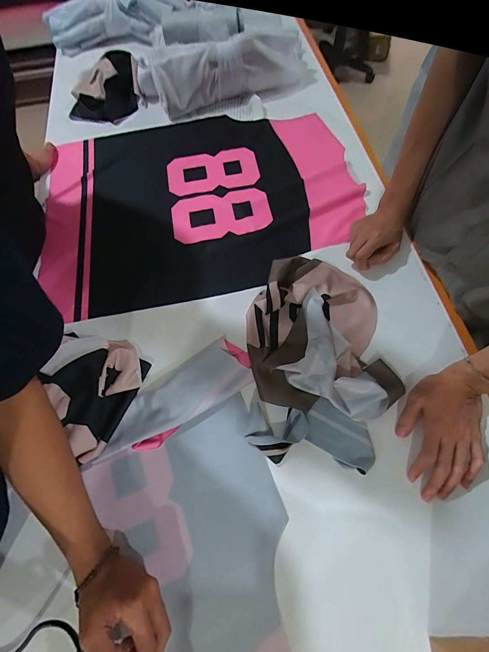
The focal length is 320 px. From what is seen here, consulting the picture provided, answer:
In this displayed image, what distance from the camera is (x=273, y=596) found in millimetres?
407

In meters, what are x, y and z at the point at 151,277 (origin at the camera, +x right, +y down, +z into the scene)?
(-0.220, -0.114, 0.752)

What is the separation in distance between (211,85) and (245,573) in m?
1.120

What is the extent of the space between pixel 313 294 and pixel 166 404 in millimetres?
315

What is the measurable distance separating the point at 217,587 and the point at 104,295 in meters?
0.608

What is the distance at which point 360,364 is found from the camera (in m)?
0.532

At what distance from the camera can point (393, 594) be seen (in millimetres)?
400

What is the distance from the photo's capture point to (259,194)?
0.712m

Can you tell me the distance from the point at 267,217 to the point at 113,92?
650mm

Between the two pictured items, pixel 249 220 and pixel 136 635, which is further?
pixel 249 220

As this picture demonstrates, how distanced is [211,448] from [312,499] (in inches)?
6.41

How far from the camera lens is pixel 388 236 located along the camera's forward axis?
58.4 cm

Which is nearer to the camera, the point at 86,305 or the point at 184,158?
the point at 86,305

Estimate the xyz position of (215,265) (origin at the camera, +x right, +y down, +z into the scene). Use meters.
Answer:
(-0.064, -0.135, 0.707)

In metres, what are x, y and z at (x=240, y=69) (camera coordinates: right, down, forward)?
(-0.012, -0.692, 0.862)

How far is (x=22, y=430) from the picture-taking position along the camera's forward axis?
0.365 m

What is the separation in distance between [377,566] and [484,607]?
13.0cm

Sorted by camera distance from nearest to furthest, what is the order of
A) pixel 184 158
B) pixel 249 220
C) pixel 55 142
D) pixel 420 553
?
pixel 420 553 < pixel 249 220 < pixel 184 158 < pixel 55 142

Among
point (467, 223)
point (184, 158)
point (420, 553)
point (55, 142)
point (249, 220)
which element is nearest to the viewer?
point (420, 553)

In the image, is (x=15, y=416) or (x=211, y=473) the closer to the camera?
(x=15, y=416)

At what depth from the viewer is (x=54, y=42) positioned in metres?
1.082

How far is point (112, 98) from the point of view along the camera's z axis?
90.8cm

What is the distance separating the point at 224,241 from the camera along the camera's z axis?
67.5 cm
